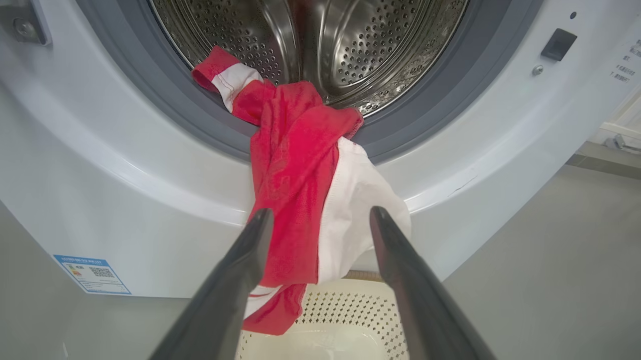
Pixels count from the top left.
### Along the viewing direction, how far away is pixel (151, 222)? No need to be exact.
0.27 meters

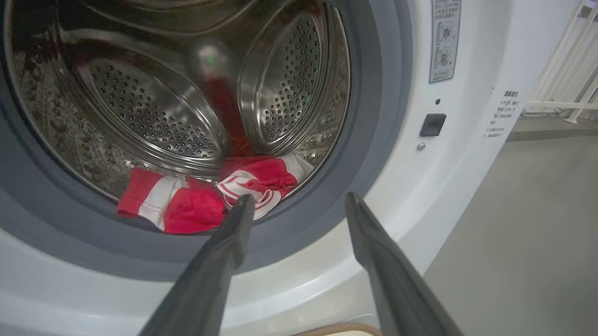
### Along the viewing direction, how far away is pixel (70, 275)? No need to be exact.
0.19 meters

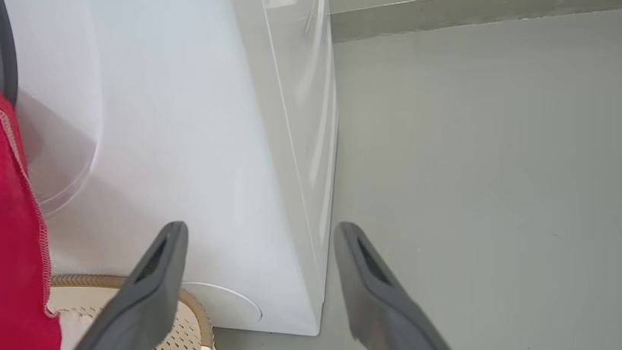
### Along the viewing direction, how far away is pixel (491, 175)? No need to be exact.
0.57 meters

